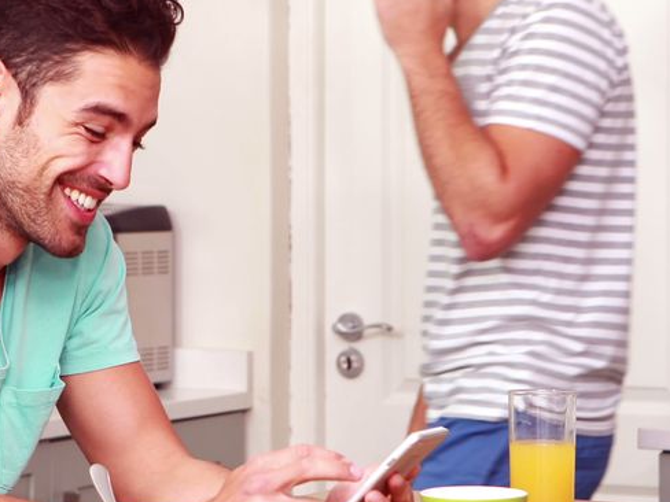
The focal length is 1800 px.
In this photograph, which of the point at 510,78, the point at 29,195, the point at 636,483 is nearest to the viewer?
the point at 29,195

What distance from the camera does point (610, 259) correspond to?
7.00 ft

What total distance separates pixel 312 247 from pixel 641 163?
656 mm

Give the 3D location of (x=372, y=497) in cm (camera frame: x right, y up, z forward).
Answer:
(3, -20, 147)

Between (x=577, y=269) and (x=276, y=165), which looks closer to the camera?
(x=577, y=269)

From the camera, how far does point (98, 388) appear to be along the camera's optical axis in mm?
1807

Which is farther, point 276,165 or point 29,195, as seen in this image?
point 276,165

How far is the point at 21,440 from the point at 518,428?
1.52 ft

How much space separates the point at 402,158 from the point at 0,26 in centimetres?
187

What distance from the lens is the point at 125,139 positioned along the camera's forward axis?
5.49 ft

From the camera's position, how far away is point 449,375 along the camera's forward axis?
209cm

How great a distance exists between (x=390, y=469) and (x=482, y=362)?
1.97 feet

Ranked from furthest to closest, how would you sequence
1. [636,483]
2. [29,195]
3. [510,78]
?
[636,483] → [510,78] → [29,195]

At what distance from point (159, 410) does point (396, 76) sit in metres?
1.74

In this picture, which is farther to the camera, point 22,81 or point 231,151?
point 231,151

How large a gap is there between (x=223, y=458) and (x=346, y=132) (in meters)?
0.68

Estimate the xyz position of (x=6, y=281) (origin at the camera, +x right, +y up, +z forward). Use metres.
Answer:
(-0.32, -0.03, 1.73)

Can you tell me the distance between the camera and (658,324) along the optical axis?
10.9ft

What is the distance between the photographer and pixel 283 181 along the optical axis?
3548 millimetres

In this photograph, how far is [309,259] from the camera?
3.54m

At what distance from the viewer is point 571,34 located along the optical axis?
2066 millimetres

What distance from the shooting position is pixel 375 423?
138 inches

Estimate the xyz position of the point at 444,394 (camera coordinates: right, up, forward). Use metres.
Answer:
(0.12, -0.16, 2.09)
